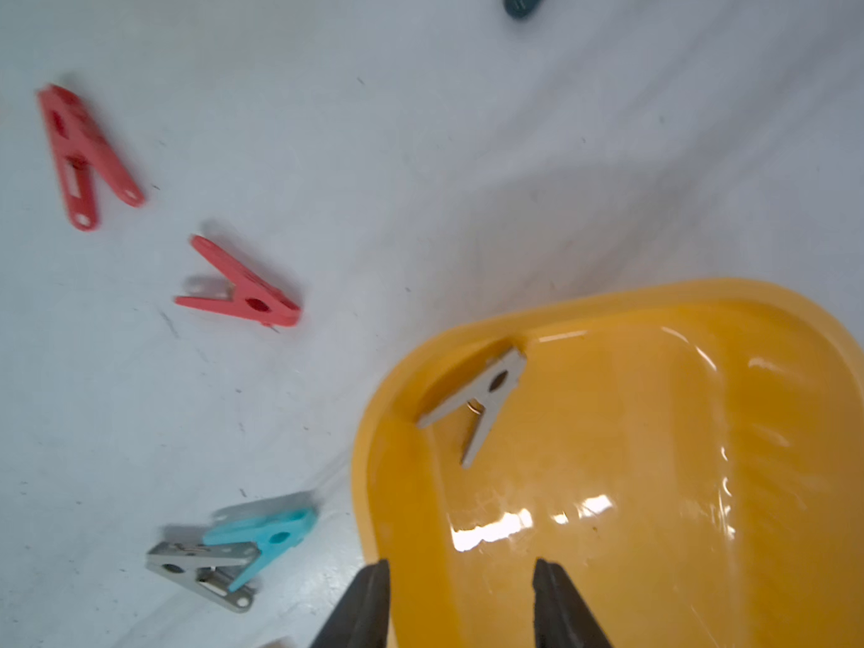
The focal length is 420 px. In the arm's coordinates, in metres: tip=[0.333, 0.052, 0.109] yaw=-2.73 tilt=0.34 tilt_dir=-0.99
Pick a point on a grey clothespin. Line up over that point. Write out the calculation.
Grey clothespin: at (487, 392)
Going straight down, the gripper lands at: (478, 440)
Gap right in the picture ≈ 0.003 m
Gap up in the picture ≈ 0.023 m
Picture right, in the arm's axes = (cos(yaw), sin(yaw)) = (cos(-2.73), sin(-2.73)) = (-0.916, -0.400)
Picture up, in the arm's axes = (-sin(yaw), cos(yaw)) = (0.400, -0.916)
Move = gap right · picture right + gap up · picture up = 0.003 · (-0.916, -0.400) + 0.023 · (0.400, -0.916) = (0.006, -0.022) m
New position = tip + move = (0.333, 0.052) + (0.006, -0.022) = (0.339, 0.030) m
Distance to move = √(0.006² + (-0.022)²) = 0.023 m
Lined up before the move (within 0.02 m)? 0.023 ≥ 0.02, so no
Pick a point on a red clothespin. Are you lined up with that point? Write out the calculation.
Red clothespin: at (80, 145)
Going straight down, the gripper lands at: (478, 440)
Gap right in the picture ≈ -0.172 m
Gap up in the picture ≈ 0.118 m
Picture right, in the arm's axes = (cos(yaw), sin(yaw)) = (cos(-2.73), sin(-2.73)) = (-0.916, -0.400)
Picture up, in the arm's axes = (-sin(yaw), cos(yaw)) = (0.400, -0.916)
Move = gap right · picture right + gap up · picture up = -0.172 · (-0.916, -0.400) + 0.118 · (0.400, -0.916) = (0.205, -0.039) m
New position = tip + move = (0.333, 0.052) + (0.205, -0.039) = (0.538, 0.013) m
Distance to move = √(0.205² + (-0.039)²) = 0.209 m
Lined up (within 0.02 m)? 0.209 ≥ 0.02, so no
